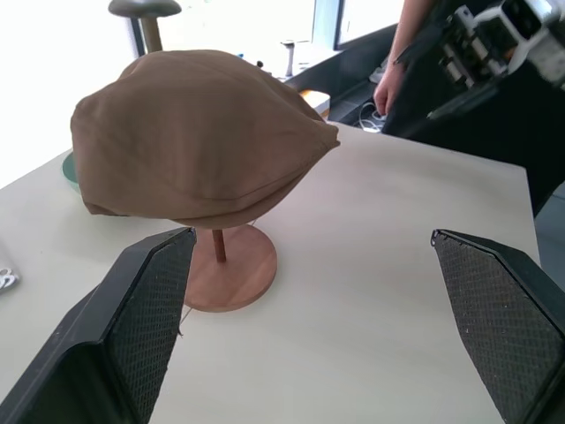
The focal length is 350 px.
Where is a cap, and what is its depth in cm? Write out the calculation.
Pixel: (190, 142)
Edges: (70, 121), (325, 154)
Apparent span = sqrt((325 - 70)^2 + (154 - 121)^2) = 257 px
Physical span ≈ 20.0 cm
Depth = focal length * physical span / apparent span = 350 * 20.0 / 257 = 27.2 cm
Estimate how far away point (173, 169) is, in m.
0.258
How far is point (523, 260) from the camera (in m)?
0.075
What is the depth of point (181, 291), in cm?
9.2
